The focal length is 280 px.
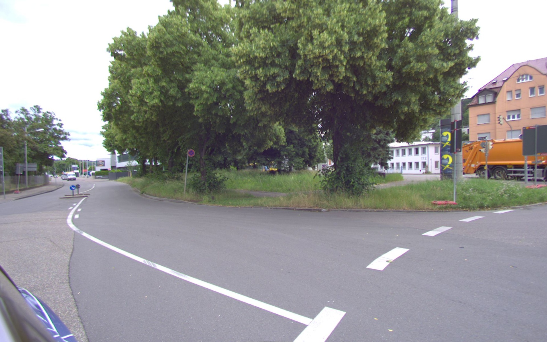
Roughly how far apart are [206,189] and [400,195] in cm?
1103

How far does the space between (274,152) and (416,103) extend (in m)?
22.7

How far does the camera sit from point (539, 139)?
15326 mm

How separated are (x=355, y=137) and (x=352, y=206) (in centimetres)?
412

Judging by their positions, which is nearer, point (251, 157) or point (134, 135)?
point (134, 135)

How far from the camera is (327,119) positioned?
13.4 metres

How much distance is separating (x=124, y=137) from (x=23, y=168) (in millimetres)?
20452

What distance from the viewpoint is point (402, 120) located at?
1309cm

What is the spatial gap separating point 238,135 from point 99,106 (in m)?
11.4

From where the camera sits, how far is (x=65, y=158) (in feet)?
178

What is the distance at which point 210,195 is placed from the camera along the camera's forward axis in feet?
57.2

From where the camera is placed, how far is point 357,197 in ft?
39.1

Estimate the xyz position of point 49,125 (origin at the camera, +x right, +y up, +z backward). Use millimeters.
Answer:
(-43579, 8615, -56467)

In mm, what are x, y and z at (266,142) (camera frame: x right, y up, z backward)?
(-188, 2046, -21799)

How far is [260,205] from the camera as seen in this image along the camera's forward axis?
42.5ft

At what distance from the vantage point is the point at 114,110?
899 inches

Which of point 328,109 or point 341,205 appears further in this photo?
point 328,109

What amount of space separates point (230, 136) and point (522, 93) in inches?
1994

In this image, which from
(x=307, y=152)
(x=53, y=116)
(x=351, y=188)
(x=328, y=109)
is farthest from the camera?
(x=53, y=116)

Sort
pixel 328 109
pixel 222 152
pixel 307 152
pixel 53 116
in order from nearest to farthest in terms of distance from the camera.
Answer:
pixel 328 109 < pixel 222 152 < pixel 307 152 < pixel 53 116

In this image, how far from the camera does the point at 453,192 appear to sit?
13.9m

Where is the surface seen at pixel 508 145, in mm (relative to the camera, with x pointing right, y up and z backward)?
(19402, 1930, -23020)

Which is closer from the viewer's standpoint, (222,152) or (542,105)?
(222,152)
